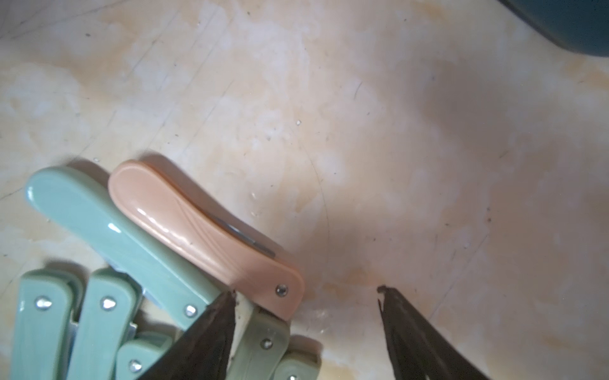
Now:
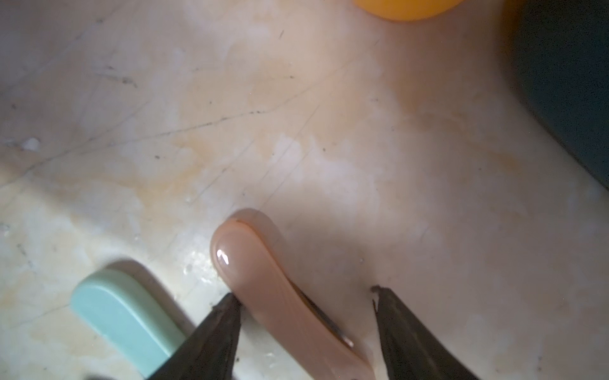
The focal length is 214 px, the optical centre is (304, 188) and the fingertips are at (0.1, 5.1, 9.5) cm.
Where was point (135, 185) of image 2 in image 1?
[70, 65]
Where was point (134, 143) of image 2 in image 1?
[64, 22]
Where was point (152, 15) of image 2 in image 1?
out of view
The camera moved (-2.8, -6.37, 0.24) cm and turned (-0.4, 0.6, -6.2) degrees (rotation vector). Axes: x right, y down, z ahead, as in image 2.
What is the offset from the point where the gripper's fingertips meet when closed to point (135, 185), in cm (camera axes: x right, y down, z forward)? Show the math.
Match in image 1: (70, 65)
Lens distortion: small
Without the rotation = (70, 65) rotated by (0.4, -0.6, 6.2) degrees = (79, 36)
Shift in y = 36 - 185 = -149 px
Pixels from centre = 36 - 188 = -152 px
Depth = (focal length × move down - pixels from centre × move ahead) / shift = (214 × (-6.37) - (-152) × 0.24) / (-149) = (-1363.18 - (-36.48)) / (-149) = -1326.7 / (-149) = 8.9 cm
Right of the camera = (x - centre x) × depth / focal length = (135 - 304) × 8.9 / 214 = -7.0 cm
Down from the camera = (y - centre y) × depth / focal length = (185 - 188) × 8.9 / 214 = -0.1 cm
Offset = (right, down, depth) - fingertips = (-7.0, -0.1, 8.9) - (0.1, 5.1, 9.5) = (-7.1, -5.2, -0.6) cm
Between the fingers? no
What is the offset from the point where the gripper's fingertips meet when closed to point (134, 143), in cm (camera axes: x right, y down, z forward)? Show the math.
Match in image 1: (64, 22)
Lens distortion: small
Without the rotation = (64, 22) rotated by (0.4, -0.6, 6.2) degrees = (77, -8)
Shift in y = -8 - 143 = -151 px
Pixels from centre = -8 - 188 = -196 px
Depth = (focal length × move down - pixels from centre × move ahead) / shift = (214 × (-6.37) - (-196) × 0.24) / (-151) = (-1363.18 - (-47.04)) / (-151) = -1316.14 / (-151) = 8.7 cm
Right of the camera = (x - centre x) × depth / focal length = (134 - 304) × 8.7 / 214 = -6.9 cm
Down from the camera = (y - centre y) × depth / focal length = (143 - 188) × 8.7 / 214 = -1.8 cm
Offset = (right, down, depth) - fingertips = (-6.9, -1.8, 8.7) - (0.1, 5.1, 9.5) = (-7.0, -6.9, -0.8) cm
Between the fingers? no
